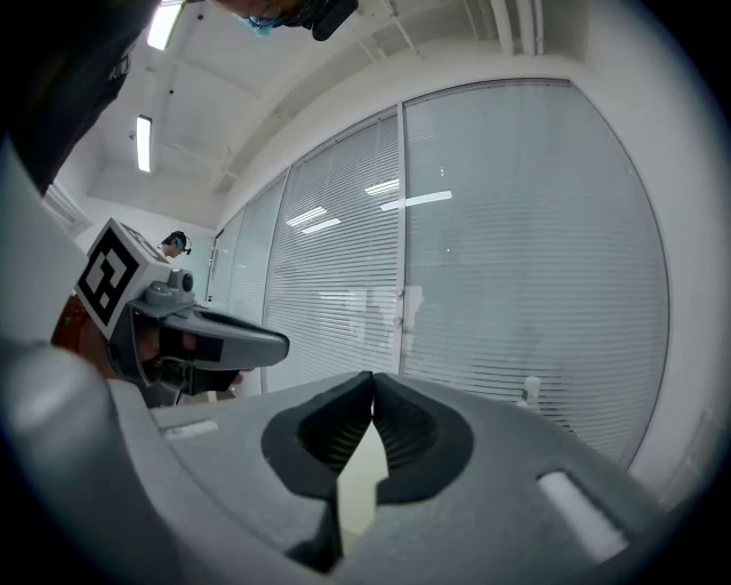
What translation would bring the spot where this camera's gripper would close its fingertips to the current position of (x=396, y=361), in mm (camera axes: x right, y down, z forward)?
(122, 228, 508)

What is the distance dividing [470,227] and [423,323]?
0.391 m

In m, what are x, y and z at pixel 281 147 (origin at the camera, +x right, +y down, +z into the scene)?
(-1.019, -1.673, 1.613)

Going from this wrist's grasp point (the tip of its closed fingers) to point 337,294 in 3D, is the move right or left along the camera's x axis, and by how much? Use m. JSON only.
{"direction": "left", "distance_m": 0.135}

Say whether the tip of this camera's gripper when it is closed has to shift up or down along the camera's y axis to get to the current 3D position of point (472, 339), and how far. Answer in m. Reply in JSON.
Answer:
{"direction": "down", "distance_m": 0.122}

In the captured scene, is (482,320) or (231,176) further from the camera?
(231,176)

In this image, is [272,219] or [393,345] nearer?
[393,345]

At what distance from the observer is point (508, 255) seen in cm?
47.2

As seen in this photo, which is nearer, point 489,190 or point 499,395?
point 499,395

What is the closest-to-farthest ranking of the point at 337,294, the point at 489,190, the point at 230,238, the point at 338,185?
1. the point at 489,190
2. the point at 337,294
3. the point at 338,185
4. the point at 230,238

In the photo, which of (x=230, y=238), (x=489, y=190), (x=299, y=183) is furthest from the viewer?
(x=230, y=238)

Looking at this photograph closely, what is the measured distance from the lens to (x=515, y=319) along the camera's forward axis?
44.0 centimetres

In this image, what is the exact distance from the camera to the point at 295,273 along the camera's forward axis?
1.046 meters

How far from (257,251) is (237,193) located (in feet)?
6.738

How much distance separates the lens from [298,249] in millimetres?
1068

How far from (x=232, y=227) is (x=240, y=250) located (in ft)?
2.785

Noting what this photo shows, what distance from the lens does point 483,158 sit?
53.2 cm

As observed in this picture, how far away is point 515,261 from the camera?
1.506 ft

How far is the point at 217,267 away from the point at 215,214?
1.625m

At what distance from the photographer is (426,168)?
672 mm

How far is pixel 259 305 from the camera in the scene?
124.6 centimetres

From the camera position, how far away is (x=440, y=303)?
1.914 feet

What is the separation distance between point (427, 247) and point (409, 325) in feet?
1.001

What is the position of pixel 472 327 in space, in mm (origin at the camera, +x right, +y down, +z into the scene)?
(351, 134, 513)

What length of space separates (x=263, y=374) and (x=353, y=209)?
52.64 inches

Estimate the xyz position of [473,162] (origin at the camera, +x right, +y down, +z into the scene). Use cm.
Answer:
(44.5, -51.7, 55.6)

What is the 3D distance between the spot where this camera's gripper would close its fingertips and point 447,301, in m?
0.548
